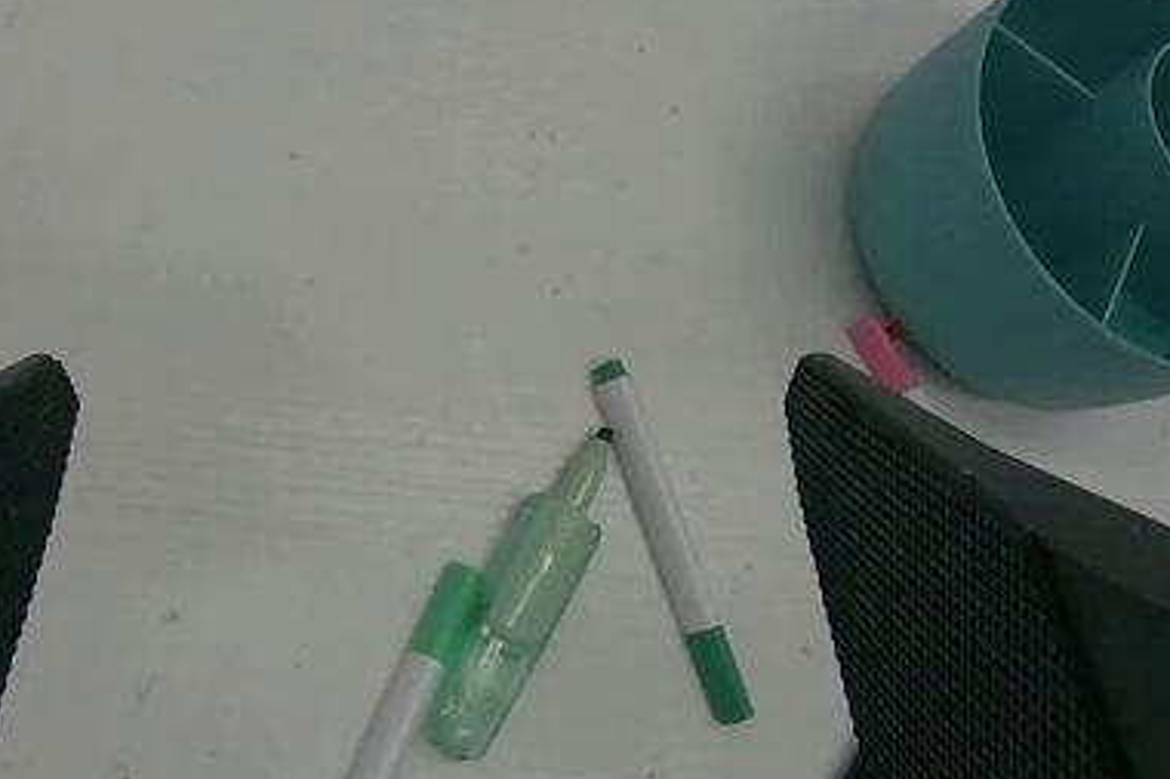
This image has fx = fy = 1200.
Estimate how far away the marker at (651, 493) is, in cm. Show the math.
True span ≈ 12.2 cm
Edges: (605, 365), (734, 722)
Span in pixels = √((734 − 605)² + (722 − 365)²) = 380 px
Depth = focal length × true span ÷ span in pixels = 1200 × 12.2 ÷ 380 = 38.5 cm
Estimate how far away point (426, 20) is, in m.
0.44
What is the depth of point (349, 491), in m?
0.38
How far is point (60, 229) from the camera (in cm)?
38.4
